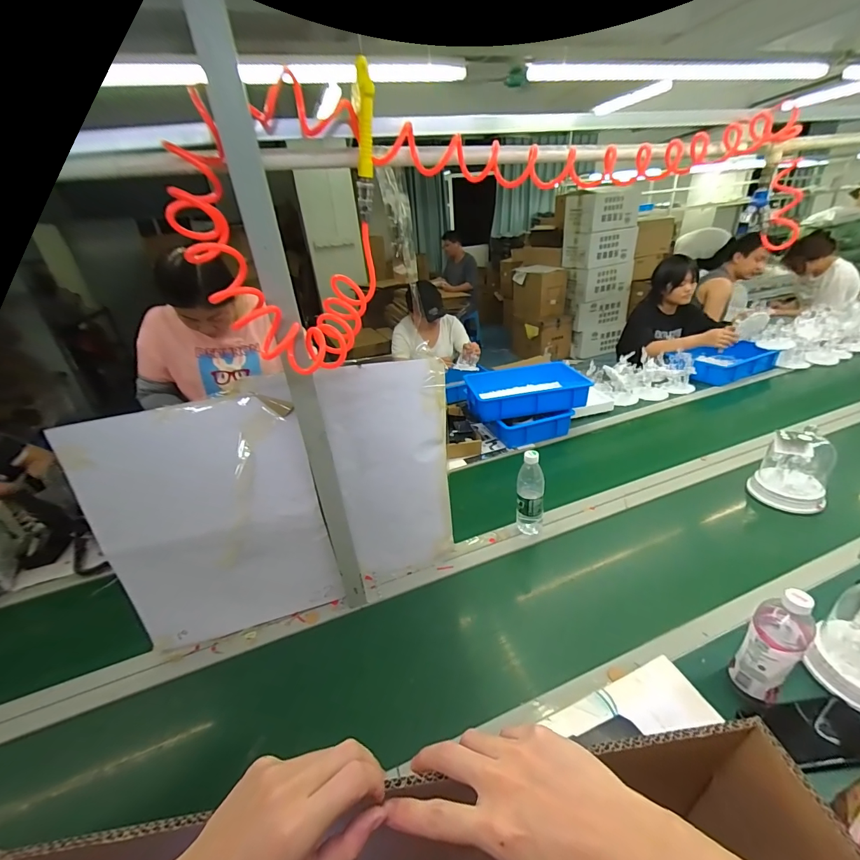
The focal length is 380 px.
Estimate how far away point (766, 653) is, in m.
0.547
